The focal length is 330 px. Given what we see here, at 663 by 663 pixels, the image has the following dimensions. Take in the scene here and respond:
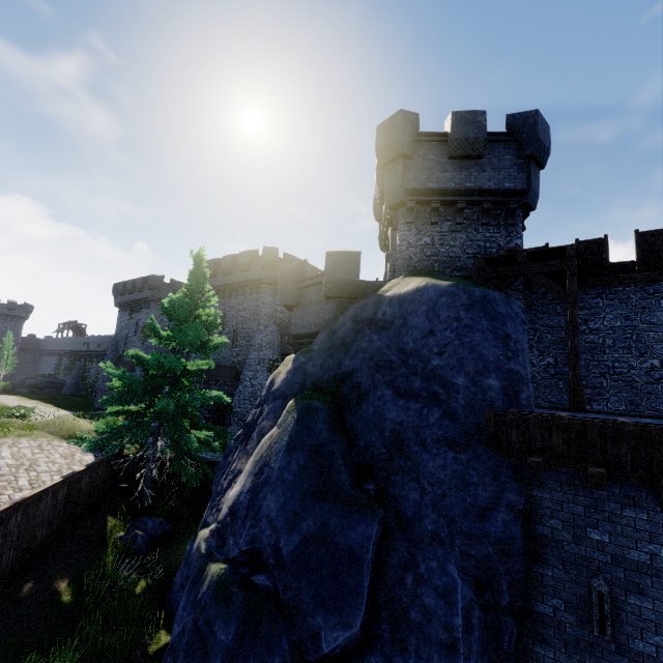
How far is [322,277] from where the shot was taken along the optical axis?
14.1 meters

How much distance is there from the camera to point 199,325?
12.9 meters

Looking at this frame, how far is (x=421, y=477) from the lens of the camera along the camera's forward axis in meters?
7.63

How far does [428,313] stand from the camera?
9828 millimetres

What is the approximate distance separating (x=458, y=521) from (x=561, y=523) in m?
2.04

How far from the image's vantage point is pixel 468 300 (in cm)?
962

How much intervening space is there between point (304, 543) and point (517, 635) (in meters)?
4.69

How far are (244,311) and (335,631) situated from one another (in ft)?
88.0

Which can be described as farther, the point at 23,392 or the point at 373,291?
the point at 23,392

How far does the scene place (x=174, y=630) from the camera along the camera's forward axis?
7508 millimetres

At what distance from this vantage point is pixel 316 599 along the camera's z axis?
6535 millimetres

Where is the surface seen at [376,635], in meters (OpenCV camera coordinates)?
(0.88, 5.95, 6.48)

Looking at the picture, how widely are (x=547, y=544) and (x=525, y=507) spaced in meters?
0.75

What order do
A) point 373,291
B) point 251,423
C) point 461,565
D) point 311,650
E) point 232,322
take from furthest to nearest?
point 232,322 → point 373,291 → point 251,423 → point 461,565 → point 311,650

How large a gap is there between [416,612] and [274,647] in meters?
2.82

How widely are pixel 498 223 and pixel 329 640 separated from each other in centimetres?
1422

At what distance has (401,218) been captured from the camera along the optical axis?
13.9 meters

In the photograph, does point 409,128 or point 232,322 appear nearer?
point 409,128

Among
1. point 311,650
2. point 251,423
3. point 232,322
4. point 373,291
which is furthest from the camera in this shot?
point 232,322

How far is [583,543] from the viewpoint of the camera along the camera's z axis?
6578mm

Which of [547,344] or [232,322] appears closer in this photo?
[547,344]

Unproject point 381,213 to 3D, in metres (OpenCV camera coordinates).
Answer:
(2.84, -6.64, 18.73)

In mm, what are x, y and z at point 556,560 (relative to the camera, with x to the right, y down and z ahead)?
(4604, 4688, 6773)
